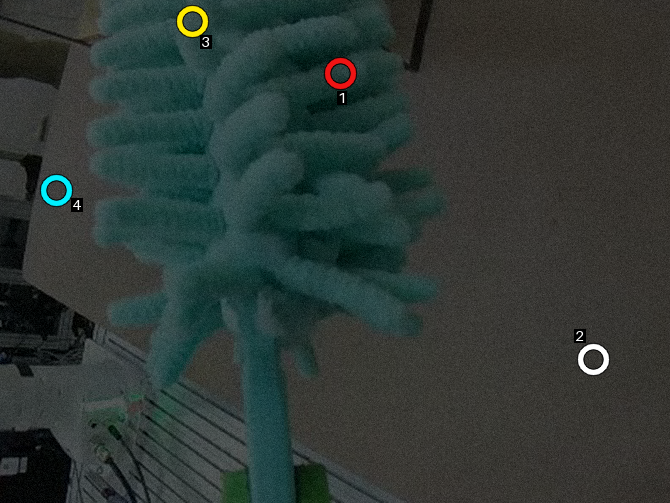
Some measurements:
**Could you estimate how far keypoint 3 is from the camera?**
~11.1 cm

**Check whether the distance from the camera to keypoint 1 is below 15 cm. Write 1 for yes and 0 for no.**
1

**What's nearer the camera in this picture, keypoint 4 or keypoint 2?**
keypoint 2

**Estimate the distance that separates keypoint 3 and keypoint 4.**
~102.9 cm

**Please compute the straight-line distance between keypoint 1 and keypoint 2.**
~40.0 cm

